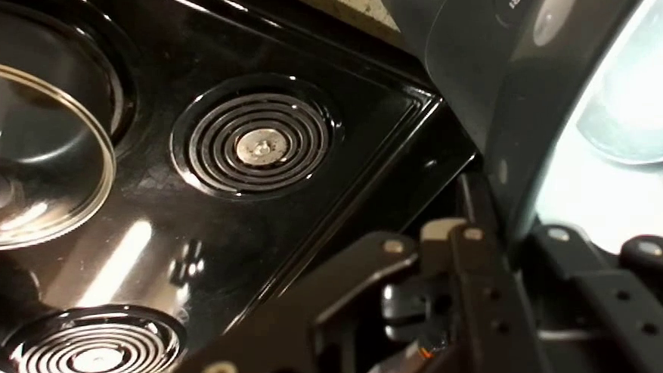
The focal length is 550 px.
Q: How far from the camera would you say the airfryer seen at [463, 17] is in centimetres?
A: 40.6 cm
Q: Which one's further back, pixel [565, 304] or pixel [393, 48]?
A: pixel [393, 48]
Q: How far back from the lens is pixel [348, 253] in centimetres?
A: 12.0 cm
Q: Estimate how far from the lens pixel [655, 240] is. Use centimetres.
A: 11.8 cm
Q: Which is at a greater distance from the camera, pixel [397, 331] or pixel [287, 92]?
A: pixel [287, 92]
